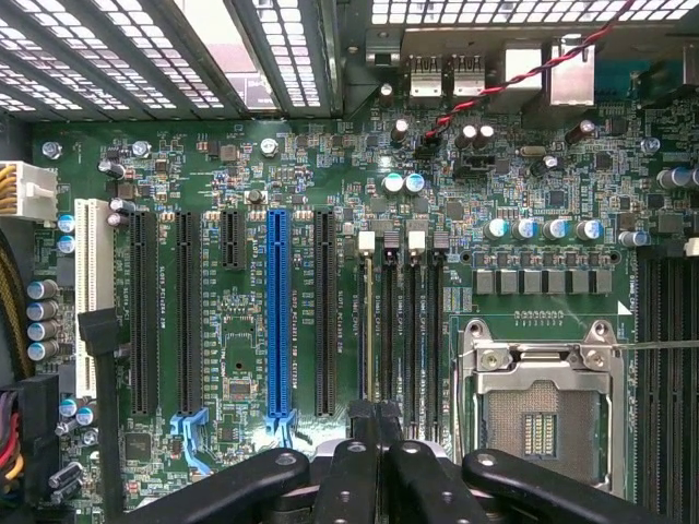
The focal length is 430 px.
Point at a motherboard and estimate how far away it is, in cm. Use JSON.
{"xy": [295, 270], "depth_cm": 19.4}
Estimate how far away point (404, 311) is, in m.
0.192
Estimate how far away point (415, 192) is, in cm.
18.6
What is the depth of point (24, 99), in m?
0.170
